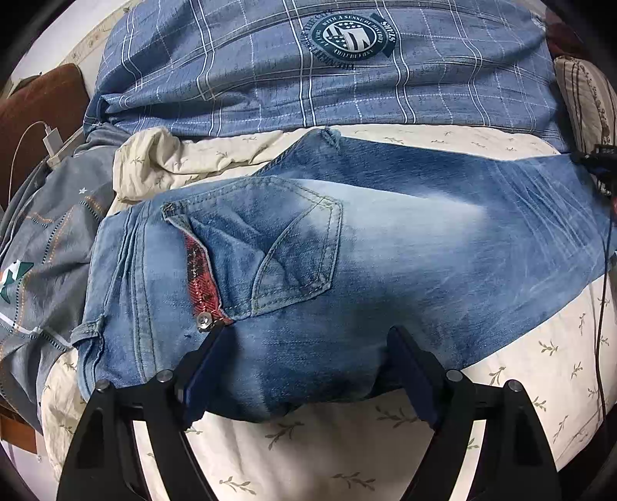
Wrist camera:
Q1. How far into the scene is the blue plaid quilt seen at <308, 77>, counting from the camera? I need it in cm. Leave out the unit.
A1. 28.4

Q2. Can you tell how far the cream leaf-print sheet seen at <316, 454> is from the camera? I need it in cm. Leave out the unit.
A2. 10.3

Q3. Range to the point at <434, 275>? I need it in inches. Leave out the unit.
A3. 5.6

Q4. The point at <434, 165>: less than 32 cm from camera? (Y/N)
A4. Y

